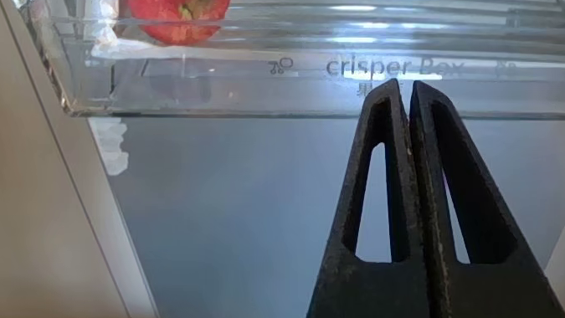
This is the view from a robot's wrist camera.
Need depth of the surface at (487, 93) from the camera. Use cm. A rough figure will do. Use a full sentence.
The range from the camera to the surface at (487, 93) is 37 cm.
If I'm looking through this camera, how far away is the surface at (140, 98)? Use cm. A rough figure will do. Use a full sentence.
In camera coordinates, the surface at (140, 98) has a depth of 40 cm.
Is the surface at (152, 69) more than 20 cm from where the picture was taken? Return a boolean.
true
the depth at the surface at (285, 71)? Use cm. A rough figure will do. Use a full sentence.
From where the picture was taken, the surface at (285, 71) is about 37 cm away.
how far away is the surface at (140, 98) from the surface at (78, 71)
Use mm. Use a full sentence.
The direct distance between the surface at (78, 71) and the surface at (140, 98) works out to 43 mm.
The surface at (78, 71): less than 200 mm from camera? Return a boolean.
false
